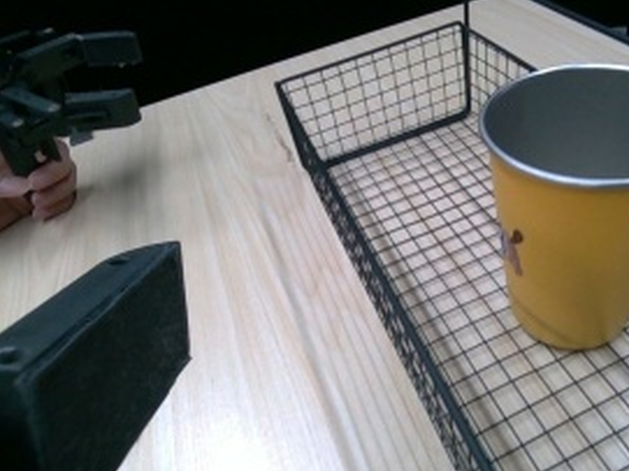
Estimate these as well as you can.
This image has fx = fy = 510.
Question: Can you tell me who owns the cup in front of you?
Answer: No, I can't tell who owns it just from looking.

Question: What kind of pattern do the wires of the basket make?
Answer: They make a grid of small squares.

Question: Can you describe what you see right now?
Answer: I see a yellow metal-rimmed cup in a black wire basket on a pale wood-grain surface, with dark gripper parts at the left and part of a hand near the upper left.

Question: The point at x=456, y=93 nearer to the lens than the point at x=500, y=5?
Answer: yep

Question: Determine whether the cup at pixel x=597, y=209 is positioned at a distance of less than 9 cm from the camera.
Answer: nope

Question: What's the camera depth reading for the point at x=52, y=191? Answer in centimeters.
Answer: about 42.1 cm

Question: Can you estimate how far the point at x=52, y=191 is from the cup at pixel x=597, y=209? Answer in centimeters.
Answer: about 39.8 cm

